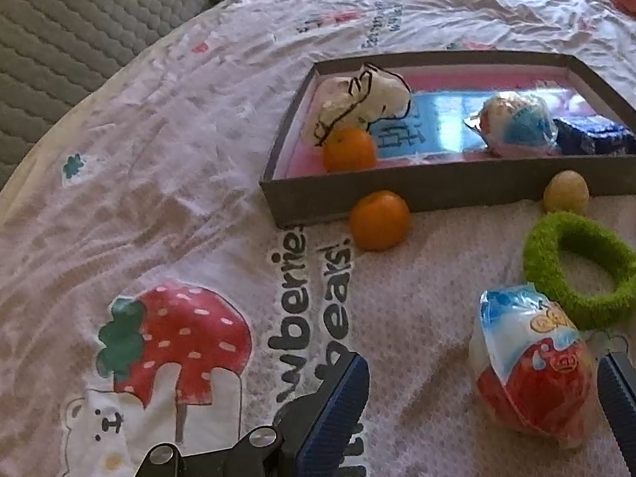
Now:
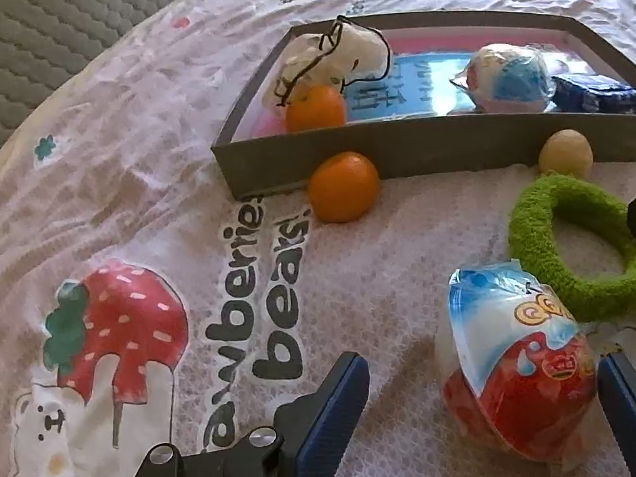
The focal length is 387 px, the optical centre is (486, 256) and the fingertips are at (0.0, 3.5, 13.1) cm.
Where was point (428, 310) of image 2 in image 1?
[458, 323]
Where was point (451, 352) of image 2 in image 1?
[483, 354]
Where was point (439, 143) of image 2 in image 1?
[459, 183]
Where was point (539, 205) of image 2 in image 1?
[548, 238]
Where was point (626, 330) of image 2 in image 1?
[616, 338]
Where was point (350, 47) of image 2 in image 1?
[378, 94]
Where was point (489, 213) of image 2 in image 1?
[504, 244]
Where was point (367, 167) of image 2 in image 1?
[399, 204]
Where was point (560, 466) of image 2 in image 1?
[566, 442]
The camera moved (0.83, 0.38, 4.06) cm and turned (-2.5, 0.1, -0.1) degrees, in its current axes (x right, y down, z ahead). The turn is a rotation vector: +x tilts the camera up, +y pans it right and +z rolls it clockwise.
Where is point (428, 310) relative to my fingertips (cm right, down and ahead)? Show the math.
Match in image 1: (458, 323)
Lens distortion: small
Without the rotation = (458, 323) rotated by (2.5, -0.1, 0.1) degrees = (457, 306)
Parallax in x = 457 − 428 = 29 px
Pixels from centre = 457 − 486 = -29 px
Depth = (focal length × move right − pixels from centre × move ahead) ÷ parallax = (387 × 0.83 − (-29) × 4.06) ÷ 29 = (321.21 − (-117.74)) ÷ 29 = 438.95 ÷ 29 = 15.1 cm
Right of the camera = (x − centre x) × depth ÷ focal length = (428 − 486) × 15.1 ÷ 387 = -2.3 cm
Down from the camera = (y − centre y) × depth ÷ focal length = (310 − 256) × 15.1 ÷ 387 = 2.1 cm
Offset = (right, down, depth) − fingertips = (-2.3, 2.1, 15.1) − (0.0, 3.5, 13.1) = (-2.3, -1.4, 2.0) cm
If I closed now, would that point be between the fingertips? no
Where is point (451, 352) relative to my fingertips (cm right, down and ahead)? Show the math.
Match in image 1: (483, 354)
Lens distortion: small
Without the rotation = (483, 354) rotated by (2.5, -0.1, 0.1) degrees = (482, 336)
Parallax in x = 482 − 451 = 31 px
Pixels from centre = 482 − 486 = -4 px
Depth = (focal length × move right − pixels from centre × move ahead) ÷ parallax = (387 × 0.83 − (-4) × 4.06) ÷ 31 = (321.21 − (-16.24)) ÷ 31 = 337.45 ÷ 31 = 10.9 cm
Right of the camera = (x − centre x) × depth ÷ focal length = (451 − 486) × 10.9 ÷ 387 = -1.0 cm
Down from the camera = (y − centre y) × depth ÷ focal length = (352 − 256) × 10.9 ÷ 387 = 2.7 cm
Offset = (right, down, depth) − fingertips = (-1.0, 2.7, 10.9) − (0.0, 3.5, 13.1) = (-1.0, -0.8, -2.2) cm
If I closed now, would that point be between the fingertips? maybe
